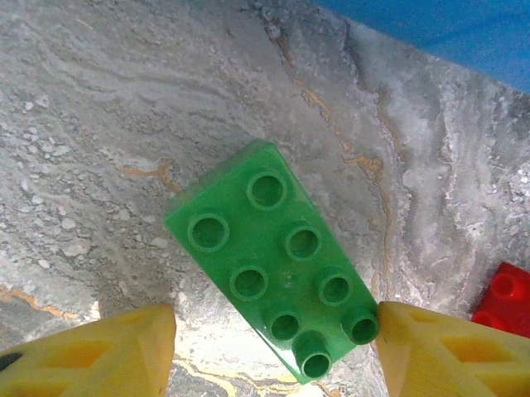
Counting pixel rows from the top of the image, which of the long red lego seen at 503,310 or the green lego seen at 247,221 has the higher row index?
the long red lego
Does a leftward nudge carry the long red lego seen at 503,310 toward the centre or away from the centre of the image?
toward the centre
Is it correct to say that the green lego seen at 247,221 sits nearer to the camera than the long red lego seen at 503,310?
yes
